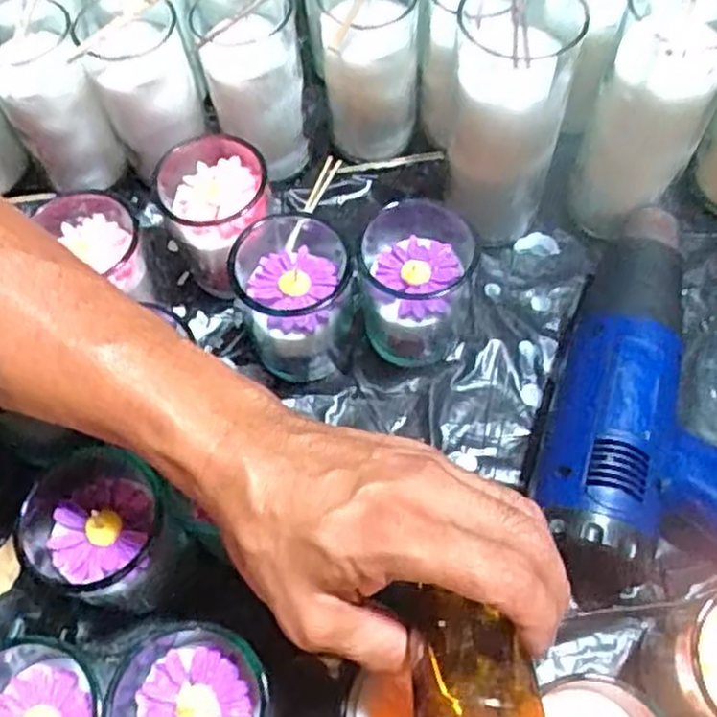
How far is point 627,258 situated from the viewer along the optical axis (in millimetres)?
498

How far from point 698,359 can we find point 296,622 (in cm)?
34.9

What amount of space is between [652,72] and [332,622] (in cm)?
36.0

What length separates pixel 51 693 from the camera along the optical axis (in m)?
0.360

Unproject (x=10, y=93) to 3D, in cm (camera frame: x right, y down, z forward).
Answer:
(-22.4, -17.0, 48.2)

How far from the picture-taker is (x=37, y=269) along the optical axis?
30.9 centimetres

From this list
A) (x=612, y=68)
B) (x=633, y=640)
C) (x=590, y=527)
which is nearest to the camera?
(x=590, y=527)

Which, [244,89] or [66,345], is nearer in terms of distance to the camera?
[66,345]

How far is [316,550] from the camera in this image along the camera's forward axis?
27.1 cm

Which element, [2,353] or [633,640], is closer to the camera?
[2,353]

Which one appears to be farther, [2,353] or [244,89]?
[244,89]

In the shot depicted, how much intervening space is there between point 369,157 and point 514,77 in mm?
174

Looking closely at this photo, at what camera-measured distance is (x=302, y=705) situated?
409 mm

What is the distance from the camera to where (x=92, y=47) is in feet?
1.557

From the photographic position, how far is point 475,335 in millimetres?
512

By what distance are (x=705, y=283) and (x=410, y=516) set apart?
38.0 cm

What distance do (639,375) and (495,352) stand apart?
0.348 ft

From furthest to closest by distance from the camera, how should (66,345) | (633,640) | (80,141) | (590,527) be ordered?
(80,141)
(633,640)
(590,527)
(66,345)

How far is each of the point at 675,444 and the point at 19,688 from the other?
1.198ft

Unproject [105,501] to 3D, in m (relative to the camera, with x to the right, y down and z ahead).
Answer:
(-0.135, 0.077, 0.401)

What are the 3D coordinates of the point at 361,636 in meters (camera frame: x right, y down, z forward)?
(0.001, 0.108, 0.291)

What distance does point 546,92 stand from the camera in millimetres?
431

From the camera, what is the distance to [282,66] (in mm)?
492
